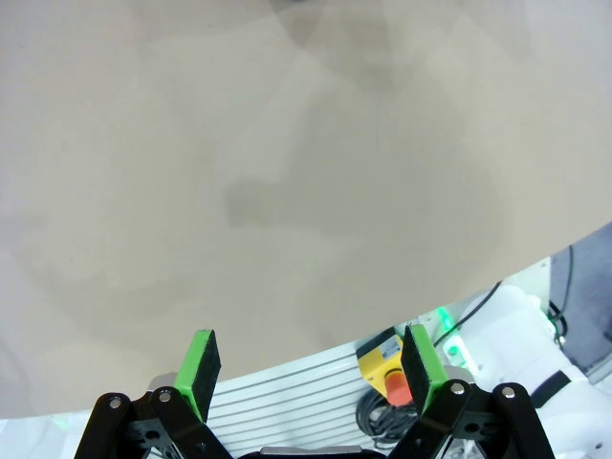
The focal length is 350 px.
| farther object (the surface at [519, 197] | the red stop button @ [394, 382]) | red stop button @ [394, 382] |
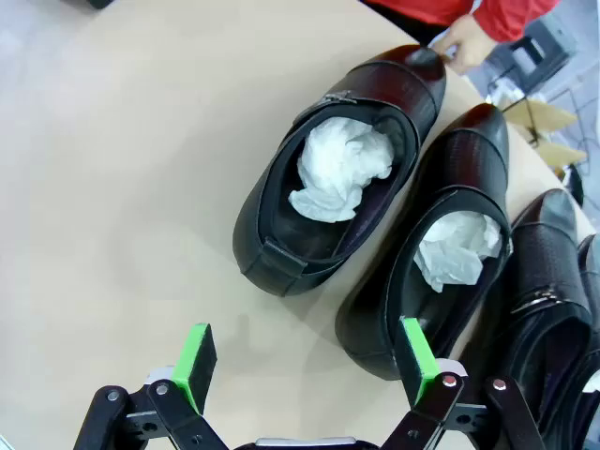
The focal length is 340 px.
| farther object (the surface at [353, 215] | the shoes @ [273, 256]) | surface at [353, 215] |
